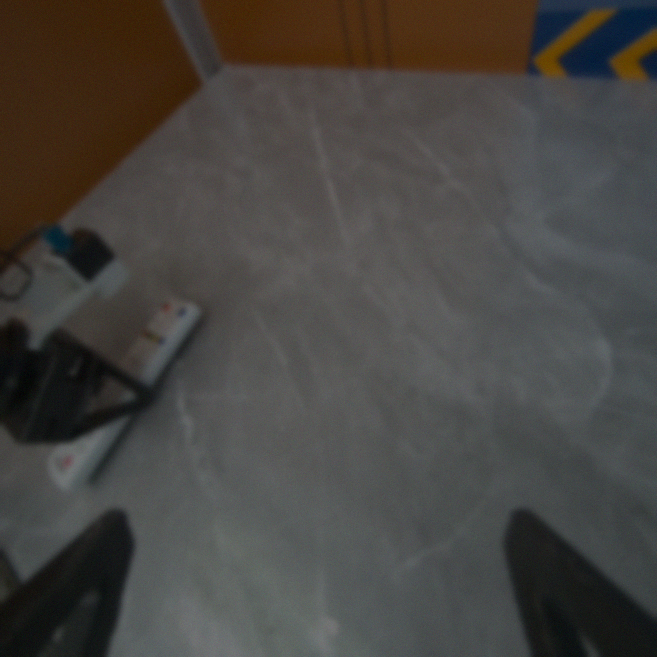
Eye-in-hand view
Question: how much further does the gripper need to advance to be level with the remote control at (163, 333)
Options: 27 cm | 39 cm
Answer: 27 cm

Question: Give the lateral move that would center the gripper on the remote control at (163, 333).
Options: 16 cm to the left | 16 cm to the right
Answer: 16 cm to the left

